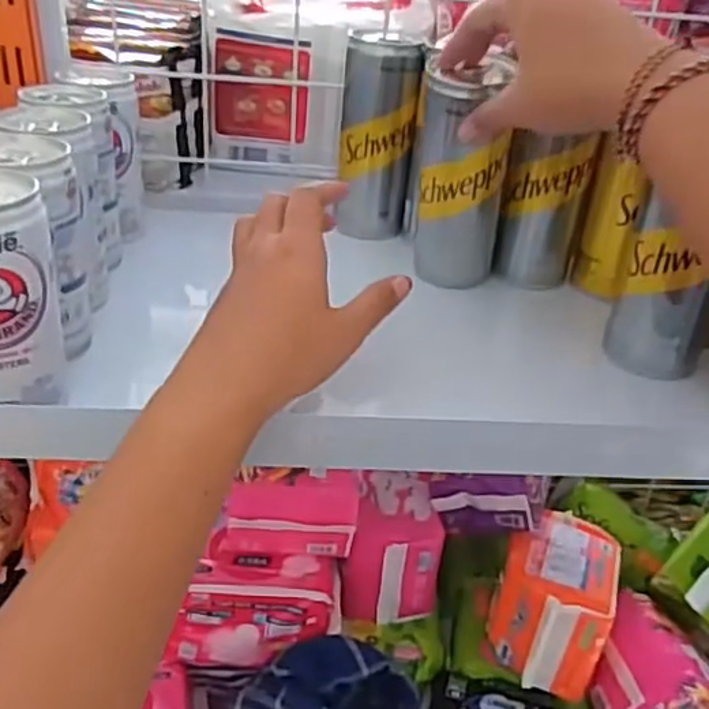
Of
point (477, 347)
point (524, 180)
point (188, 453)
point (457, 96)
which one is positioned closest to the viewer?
point (188, 453)

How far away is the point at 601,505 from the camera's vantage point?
698 millimetres

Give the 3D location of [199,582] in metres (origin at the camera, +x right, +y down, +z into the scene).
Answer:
(-0.116, 0.171, 0.579)

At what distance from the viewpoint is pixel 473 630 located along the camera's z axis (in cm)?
66.2

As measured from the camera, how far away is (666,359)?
1.421 ft

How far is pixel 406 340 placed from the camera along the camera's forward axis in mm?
538

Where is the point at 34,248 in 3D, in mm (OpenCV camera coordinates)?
(-131, -43, 319)

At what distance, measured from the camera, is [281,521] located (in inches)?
23.12

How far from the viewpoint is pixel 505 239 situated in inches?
20.13

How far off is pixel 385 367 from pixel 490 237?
112 mm

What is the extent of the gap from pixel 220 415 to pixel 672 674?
1.478ft

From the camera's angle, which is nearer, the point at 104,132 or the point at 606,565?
the point at 104,132

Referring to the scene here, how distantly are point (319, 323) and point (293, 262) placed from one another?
3.1cm

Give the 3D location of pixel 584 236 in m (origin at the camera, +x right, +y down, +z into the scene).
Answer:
(0.147, -0.075, 0.507)

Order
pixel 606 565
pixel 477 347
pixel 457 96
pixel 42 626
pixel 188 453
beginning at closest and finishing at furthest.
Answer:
pixel 42 626 < pixel 188 453 < pixel 457 96 < pixel 477 347 < pixel 606 565

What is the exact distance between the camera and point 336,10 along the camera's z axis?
629 millimetres

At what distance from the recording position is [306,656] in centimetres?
60.4

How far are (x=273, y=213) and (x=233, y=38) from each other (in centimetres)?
28.9

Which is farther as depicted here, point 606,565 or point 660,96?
point 606,565

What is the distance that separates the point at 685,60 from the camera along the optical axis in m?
0.313

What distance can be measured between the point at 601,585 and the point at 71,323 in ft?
1.412

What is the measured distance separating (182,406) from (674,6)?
1.581 feet

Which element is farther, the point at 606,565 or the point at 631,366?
the point at 606,565
